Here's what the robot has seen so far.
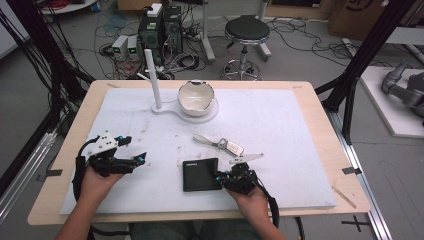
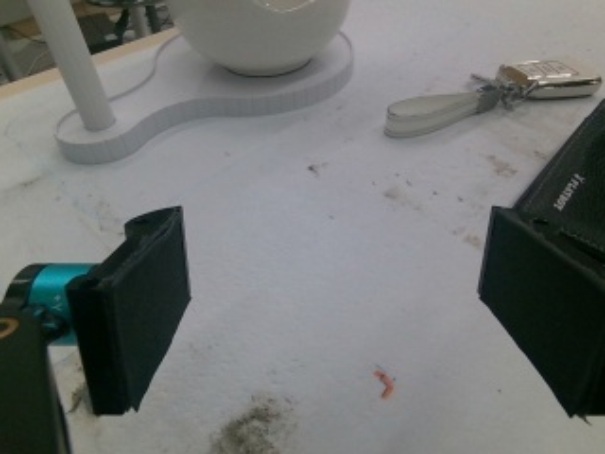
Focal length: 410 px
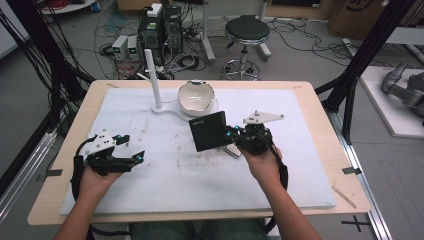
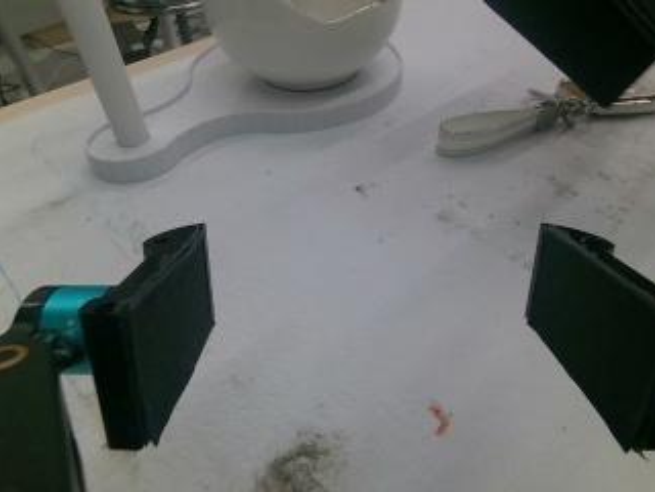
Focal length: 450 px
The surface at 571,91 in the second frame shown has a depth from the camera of 307 millimetres.
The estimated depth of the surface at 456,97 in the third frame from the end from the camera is 290 millimetres.
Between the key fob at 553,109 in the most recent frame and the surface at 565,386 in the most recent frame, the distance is 202 millimetres.
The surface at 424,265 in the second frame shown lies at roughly 205 millimetres from the camera.
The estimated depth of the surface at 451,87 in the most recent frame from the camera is 360 millimetres.
